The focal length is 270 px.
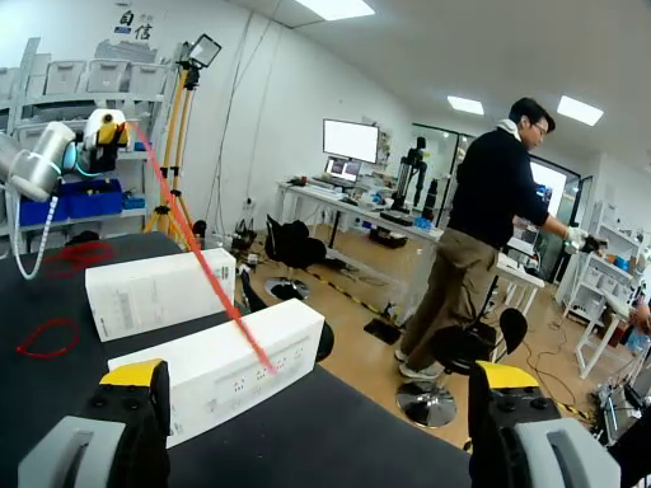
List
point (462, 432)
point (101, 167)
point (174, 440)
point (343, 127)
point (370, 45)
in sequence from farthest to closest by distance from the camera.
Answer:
point (370, 45), point (343, 127), point (462, 432), point (101, 167), point (174, 440)

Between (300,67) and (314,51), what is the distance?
1.273 ft

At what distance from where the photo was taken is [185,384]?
0.668 ft

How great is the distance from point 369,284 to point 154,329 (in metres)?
2.335

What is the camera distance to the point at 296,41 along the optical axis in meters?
2.665

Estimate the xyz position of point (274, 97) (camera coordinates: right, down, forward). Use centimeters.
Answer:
(-59.8, -173.9, 279.2)

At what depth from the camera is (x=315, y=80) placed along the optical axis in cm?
316.1

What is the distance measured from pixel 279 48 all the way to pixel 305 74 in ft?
1.797

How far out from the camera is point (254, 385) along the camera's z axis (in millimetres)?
290

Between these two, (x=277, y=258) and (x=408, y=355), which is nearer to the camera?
(x=408, y=355)

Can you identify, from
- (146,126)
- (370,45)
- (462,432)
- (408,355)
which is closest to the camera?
(462,432)

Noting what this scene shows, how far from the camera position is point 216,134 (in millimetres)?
2431

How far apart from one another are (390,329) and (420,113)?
5.210 meters

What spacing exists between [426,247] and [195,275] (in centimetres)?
160.8

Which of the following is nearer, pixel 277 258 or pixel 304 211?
pixel 277 258

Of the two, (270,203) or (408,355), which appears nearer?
(408,355)

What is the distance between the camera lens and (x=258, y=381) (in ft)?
0.960

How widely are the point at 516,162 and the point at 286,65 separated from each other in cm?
287.6

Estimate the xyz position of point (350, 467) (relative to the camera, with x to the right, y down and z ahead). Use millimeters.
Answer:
(32, 268, 239)

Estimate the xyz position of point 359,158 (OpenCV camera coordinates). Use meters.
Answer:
(0.325, -0.825, 2.476)

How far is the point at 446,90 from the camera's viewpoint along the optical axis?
341.3 cm

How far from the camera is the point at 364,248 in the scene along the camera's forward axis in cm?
363.1

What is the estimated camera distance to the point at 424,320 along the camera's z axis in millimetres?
1454
